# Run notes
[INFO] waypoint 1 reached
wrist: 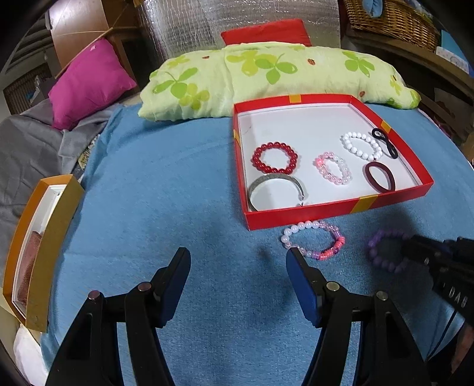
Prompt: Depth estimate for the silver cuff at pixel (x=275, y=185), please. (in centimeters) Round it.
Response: 21 cm

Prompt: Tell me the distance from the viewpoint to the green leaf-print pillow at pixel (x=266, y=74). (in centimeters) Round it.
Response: 31 cm

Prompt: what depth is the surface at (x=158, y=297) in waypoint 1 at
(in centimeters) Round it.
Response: 7 cm

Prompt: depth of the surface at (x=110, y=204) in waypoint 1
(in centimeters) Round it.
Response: 26 cm

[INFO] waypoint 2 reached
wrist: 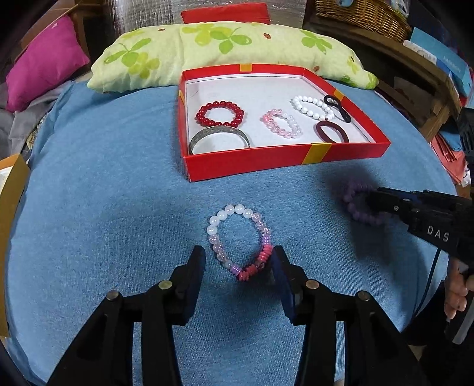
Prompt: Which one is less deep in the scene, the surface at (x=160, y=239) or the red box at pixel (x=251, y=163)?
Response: the surface at (x=160, y=239)

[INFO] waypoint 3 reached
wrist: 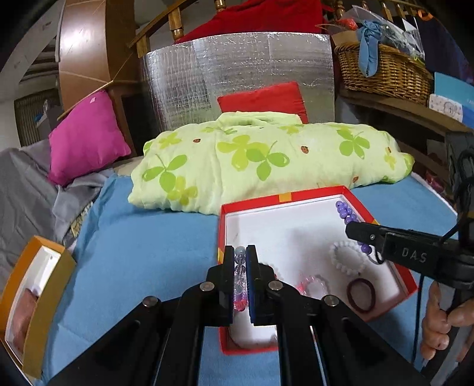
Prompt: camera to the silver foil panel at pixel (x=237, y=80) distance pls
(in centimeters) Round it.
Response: 76 cm

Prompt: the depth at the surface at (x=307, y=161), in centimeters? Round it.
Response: 36 cm

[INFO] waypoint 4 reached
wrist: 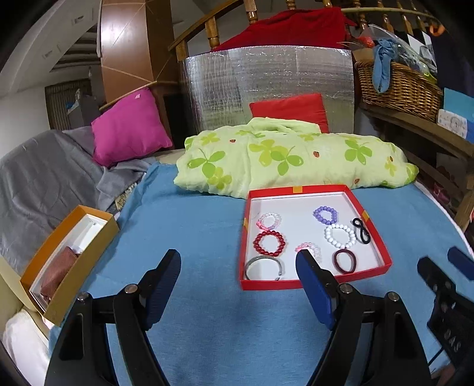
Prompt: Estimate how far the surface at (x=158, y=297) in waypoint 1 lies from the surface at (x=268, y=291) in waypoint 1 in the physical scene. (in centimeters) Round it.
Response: 11 cm

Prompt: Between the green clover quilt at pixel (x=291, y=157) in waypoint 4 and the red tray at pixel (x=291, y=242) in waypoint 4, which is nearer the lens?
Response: the red tray

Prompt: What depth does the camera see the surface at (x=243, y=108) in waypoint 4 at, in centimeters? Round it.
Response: 96 cm

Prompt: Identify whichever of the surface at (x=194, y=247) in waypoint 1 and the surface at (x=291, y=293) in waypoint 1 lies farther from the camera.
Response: the surface at (x=194, y=247) in waypoint 1

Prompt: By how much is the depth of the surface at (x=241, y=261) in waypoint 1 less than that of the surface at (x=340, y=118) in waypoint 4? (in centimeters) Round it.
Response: 68 cm

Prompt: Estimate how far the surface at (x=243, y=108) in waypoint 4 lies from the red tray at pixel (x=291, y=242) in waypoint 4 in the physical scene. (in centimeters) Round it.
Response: 89 cm

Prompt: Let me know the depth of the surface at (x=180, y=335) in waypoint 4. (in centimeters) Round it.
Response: 21 cm

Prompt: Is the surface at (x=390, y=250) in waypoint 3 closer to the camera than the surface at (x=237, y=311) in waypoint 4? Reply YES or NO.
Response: YES

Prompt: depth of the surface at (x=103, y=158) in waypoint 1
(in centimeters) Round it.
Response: 39 cm

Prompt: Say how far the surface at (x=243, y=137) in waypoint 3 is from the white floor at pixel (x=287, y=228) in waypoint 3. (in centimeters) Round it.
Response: 22 cm

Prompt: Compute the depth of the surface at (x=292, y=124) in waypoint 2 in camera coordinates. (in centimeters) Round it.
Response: 21 cm

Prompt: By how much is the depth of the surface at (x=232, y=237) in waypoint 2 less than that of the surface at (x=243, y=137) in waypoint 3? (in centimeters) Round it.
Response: 26 cm

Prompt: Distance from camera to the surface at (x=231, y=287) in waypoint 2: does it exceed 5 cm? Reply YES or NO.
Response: YES

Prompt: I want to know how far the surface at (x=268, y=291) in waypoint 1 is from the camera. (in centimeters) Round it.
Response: 15 cm

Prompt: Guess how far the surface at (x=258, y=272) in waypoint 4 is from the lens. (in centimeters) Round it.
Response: 29 cm

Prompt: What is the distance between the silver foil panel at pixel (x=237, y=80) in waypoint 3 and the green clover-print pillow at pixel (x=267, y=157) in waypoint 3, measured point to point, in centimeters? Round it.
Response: 65 cm

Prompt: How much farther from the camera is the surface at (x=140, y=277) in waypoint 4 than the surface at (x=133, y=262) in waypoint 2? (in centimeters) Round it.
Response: 19 cm

